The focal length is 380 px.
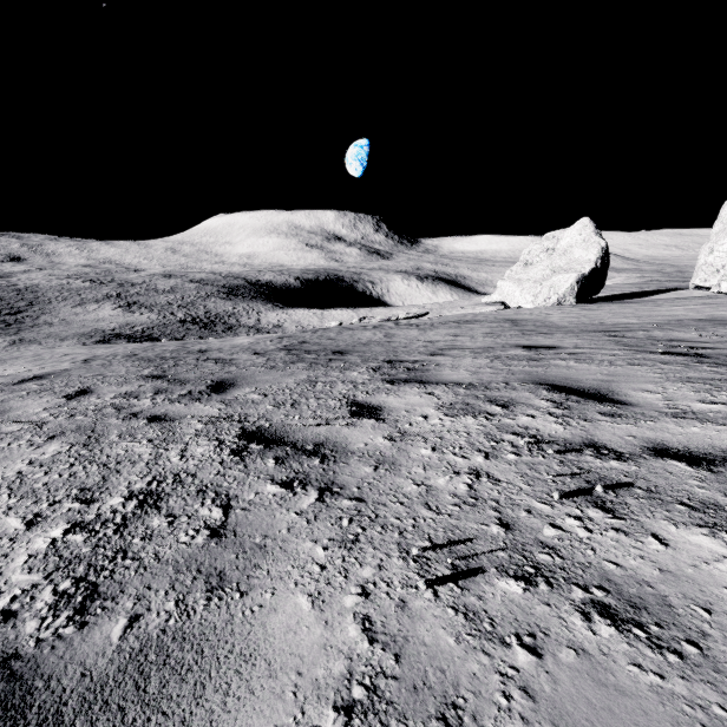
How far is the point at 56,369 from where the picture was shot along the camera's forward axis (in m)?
7.67

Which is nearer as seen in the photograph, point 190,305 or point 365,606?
point 365,606

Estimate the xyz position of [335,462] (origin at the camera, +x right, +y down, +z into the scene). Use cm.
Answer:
(-19, 66, 252)

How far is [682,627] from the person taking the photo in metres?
1.22

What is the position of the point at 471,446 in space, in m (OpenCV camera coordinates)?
(0.75, 0.58, 2.63)

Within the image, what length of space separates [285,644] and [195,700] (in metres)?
0.27

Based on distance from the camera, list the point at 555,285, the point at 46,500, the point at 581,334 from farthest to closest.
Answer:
the point at 555,285
the point at 581,334
the point at 46,500

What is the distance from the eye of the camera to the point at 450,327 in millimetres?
14248

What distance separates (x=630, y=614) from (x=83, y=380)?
288 inches

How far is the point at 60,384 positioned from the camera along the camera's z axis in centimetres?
588

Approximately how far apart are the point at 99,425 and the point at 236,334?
1917 inches

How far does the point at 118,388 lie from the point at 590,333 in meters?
9.67

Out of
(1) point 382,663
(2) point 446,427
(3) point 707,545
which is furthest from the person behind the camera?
(2) point 446,427

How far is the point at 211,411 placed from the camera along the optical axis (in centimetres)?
384

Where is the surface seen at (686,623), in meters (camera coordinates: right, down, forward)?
(1.03, 0.83, 1.23)

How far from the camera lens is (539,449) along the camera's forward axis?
8.19ft

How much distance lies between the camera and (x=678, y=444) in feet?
7.81

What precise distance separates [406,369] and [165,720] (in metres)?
4.84

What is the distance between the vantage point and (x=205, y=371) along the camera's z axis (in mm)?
6483

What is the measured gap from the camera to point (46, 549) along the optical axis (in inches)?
67.0

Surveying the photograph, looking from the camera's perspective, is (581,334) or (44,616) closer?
(44,616)

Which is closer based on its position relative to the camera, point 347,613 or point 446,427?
point 347,613

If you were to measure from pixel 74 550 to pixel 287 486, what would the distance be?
1.01 metres
